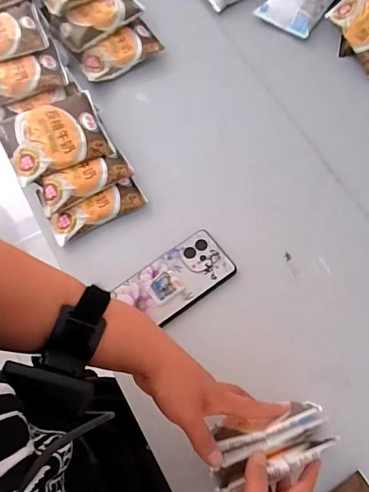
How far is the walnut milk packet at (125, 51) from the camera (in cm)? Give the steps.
Endpoints: (84, 74), (153, 33)
True span ≈ 12.4 cm
Span in the image = √((153 − 84)² + (74 − 33)²) = 80 px
Focal length ≈ 420 px
Depth = focal length × true span / span in the image = 420 × 12.4 / 80 = 65.1 cm
